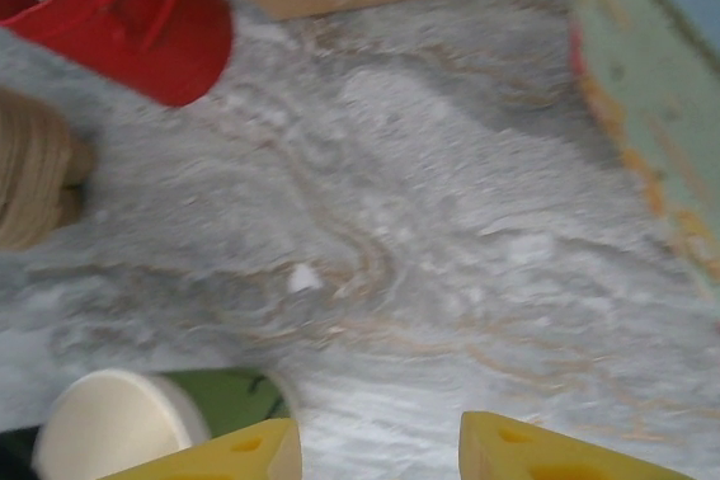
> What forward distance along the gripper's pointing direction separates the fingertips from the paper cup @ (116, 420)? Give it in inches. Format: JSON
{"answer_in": 3.6}
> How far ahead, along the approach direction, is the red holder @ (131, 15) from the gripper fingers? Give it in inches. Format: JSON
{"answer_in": 8.8}
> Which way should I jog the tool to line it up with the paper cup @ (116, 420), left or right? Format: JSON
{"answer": "left"}
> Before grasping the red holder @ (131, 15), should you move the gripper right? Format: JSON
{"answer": false}
